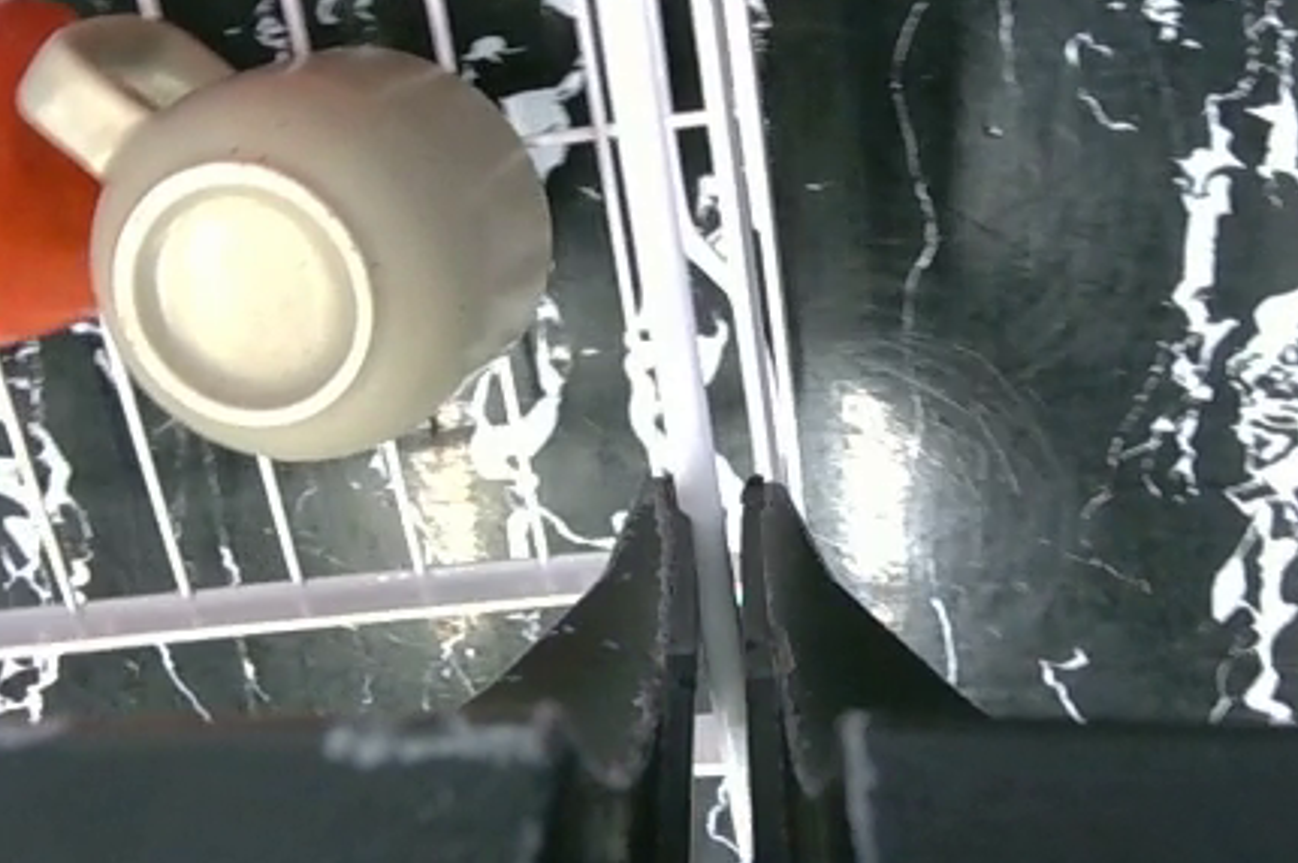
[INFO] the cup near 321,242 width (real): 7 centimeters.
